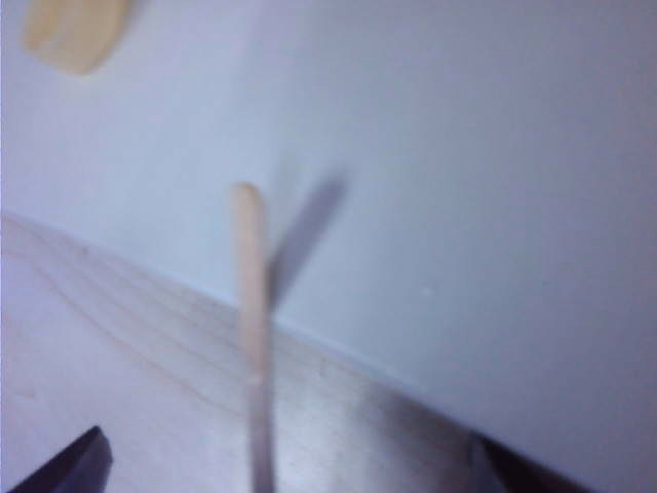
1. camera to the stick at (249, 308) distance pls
7.8cm.
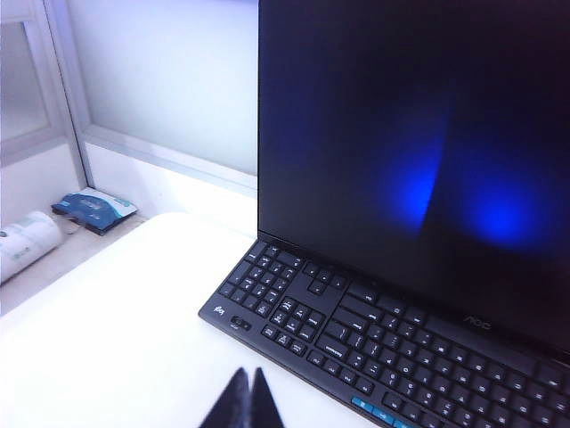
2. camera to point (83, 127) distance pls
76.4cm.
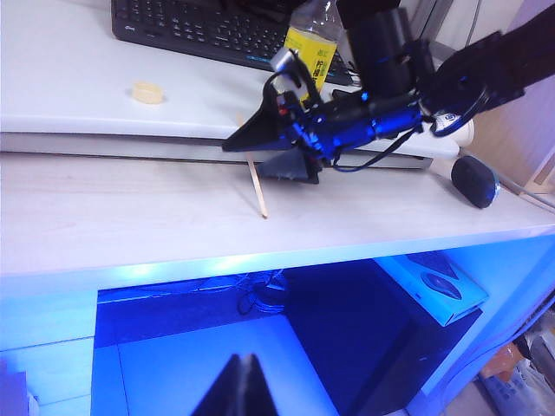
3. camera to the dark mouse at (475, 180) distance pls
63.1cm.
